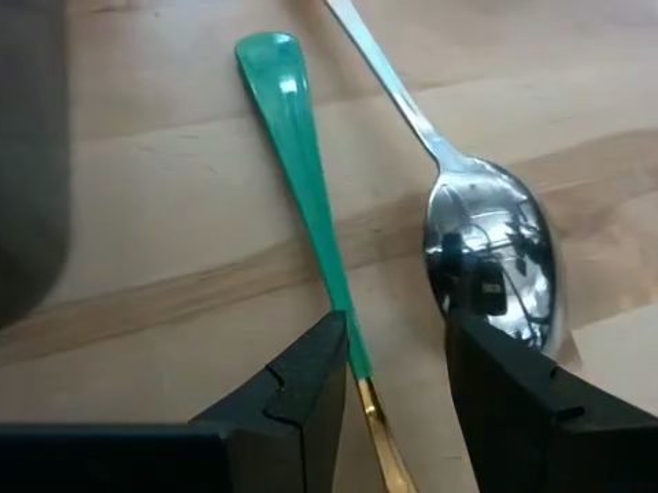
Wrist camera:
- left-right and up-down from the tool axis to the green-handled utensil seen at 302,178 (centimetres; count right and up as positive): (-2.5, 3.2)
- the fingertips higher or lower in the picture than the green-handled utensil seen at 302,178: lower
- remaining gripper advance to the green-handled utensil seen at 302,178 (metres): 0.027
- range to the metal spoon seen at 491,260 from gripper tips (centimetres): 3.0
